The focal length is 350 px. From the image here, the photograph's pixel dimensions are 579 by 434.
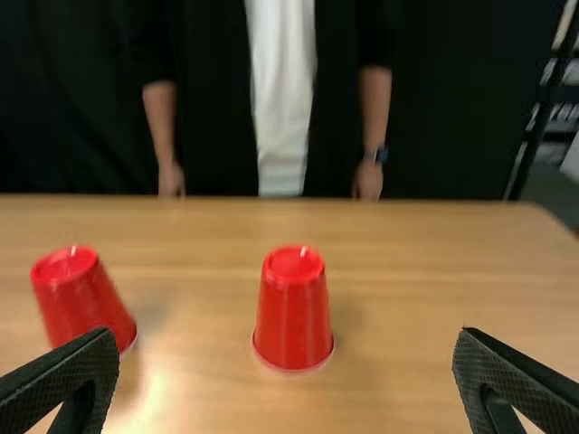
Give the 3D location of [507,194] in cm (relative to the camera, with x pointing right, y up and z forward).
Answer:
(75.4, 8.0, 117.0)

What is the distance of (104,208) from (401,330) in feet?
1.923

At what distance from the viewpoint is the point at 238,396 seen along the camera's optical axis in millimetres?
350

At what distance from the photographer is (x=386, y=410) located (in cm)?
33.6

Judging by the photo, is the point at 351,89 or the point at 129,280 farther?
the point at 351,89

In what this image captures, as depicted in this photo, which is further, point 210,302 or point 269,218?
point 269,218

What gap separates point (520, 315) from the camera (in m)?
0.441

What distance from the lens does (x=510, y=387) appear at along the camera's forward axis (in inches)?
2.79

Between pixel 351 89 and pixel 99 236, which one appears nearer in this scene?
pixel 99 236

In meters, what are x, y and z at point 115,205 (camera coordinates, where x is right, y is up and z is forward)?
(-0.338, 0.026, 0.703)

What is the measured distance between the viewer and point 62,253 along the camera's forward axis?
1.226ft

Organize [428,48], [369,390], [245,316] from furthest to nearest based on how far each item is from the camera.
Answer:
[428,48], [245,316], [369,390]

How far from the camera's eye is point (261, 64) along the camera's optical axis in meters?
0.639

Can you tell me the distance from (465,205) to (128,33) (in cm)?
72.8

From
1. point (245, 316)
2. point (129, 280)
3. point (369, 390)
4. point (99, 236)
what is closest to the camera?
point (369, 390)

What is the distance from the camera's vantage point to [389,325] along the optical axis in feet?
1.404

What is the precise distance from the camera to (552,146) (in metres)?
2.064

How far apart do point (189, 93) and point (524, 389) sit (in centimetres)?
68.4

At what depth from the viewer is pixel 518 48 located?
2.731 feet

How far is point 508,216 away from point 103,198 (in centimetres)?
80.3

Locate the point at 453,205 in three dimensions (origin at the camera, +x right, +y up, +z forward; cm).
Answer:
(33.6, 2.6, 69.1)

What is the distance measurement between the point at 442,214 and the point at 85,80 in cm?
77.0

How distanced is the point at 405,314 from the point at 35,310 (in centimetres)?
47.9
